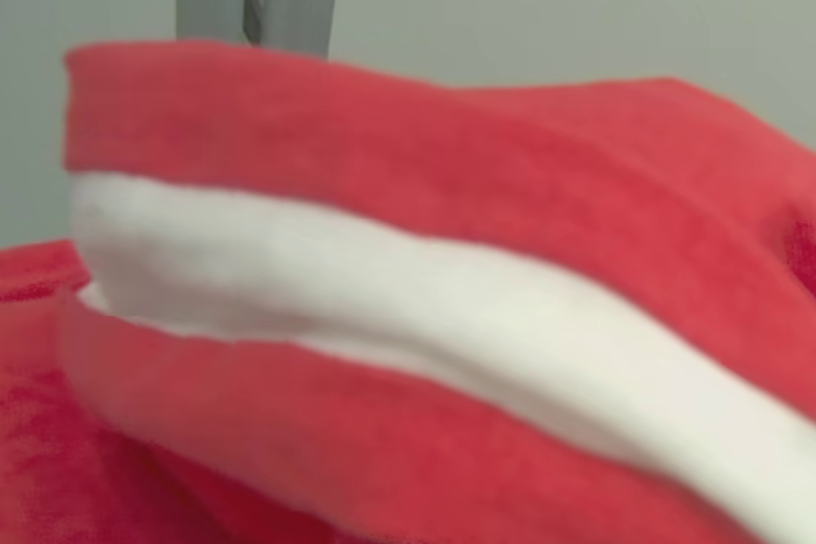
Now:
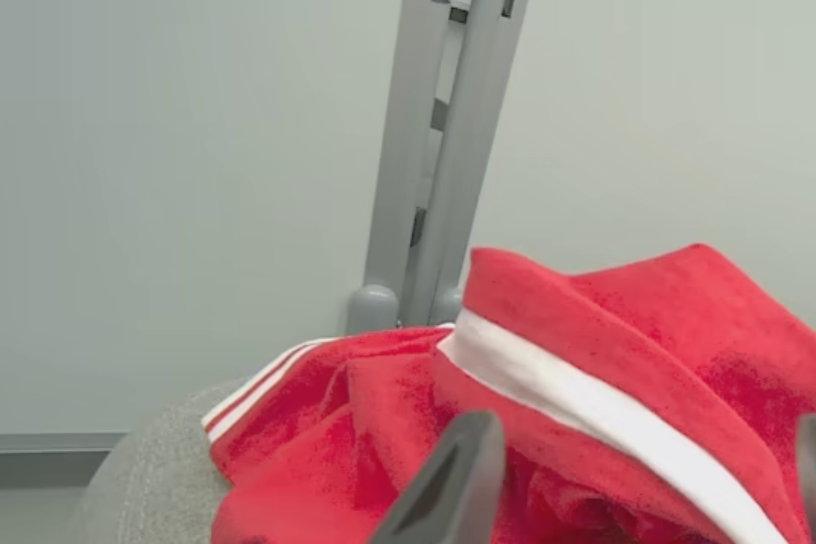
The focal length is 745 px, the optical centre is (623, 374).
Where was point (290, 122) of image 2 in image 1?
out of view
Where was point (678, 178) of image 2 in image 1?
[604, 22]
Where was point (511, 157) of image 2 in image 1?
out of view
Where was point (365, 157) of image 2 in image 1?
out of view
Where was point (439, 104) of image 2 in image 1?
out of view
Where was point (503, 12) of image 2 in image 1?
out of view
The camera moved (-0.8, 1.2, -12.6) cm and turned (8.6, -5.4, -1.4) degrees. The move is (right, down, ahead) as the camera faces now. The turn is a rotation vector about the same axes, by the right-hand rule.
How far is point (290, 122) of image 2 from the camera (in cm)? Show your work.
Match in image 1: out of view, so can't triangulate
Depth by eye ~ 51.5 cm
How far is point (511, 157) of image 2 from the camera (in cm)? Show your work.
Match in image 1: out of view, so can't triangulate
Depth by eye ~ 59.5 cm
